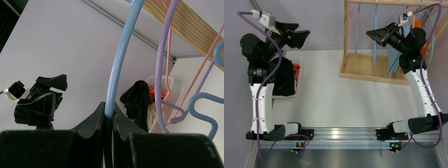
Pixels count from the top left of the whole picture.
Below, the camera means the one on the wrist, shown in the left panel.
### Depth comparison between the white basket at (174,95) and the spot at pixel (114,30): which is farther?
the spot at pixel (114,30)

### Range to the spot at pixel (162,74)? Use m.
roughly 0.980 m

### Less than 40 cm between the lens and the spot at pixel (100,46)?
no

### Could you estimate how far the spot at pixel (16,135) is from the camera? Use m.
roughly 0.033 m

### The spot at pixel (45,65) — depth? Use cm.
roughly 77.4 cm

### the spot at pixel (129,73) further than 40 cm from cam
yes

